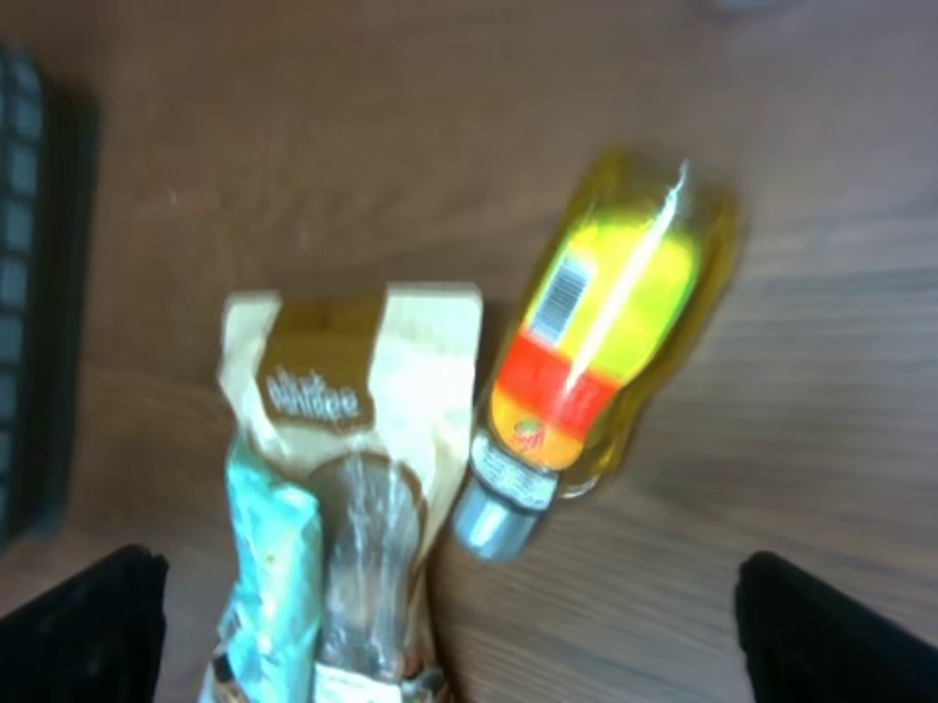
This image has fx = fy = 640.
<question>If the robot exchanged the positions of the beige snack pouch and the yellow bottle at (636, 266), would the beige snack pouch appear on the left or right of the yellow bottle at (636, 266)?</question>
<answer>right</answer>
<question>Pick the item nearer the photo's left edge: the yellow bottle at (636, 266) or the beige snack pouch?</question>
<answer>the beige snack pouch</answer>
